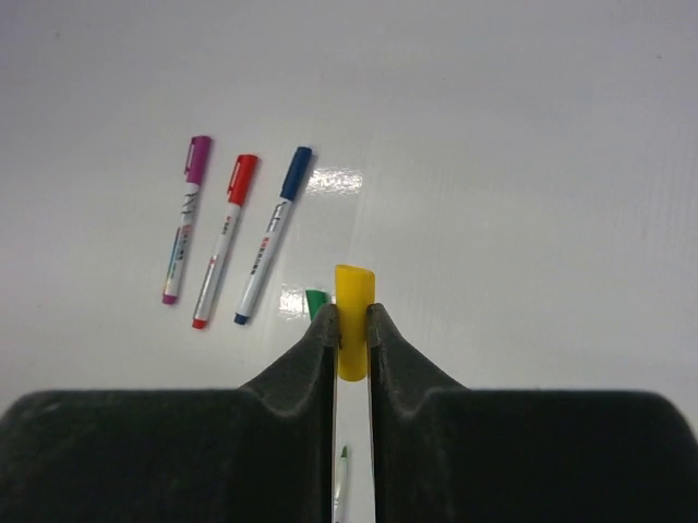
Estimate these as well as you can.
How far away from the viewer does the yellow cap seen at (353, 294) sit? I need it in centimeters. Approximately 13.7 centimeters
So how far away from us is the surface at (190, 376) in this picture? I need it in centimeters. Approximately 33.1 centimeters
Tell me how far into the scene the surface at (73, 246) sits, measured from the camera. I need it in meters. Approximately 0.385 meters
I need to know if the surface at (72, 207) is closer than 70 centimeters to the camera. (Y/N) Y
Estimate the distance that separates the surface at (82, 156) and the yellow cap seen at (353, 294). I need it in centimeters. Approximately 38.3 centimeters
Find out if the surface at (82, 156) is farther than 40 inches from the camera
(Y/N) N
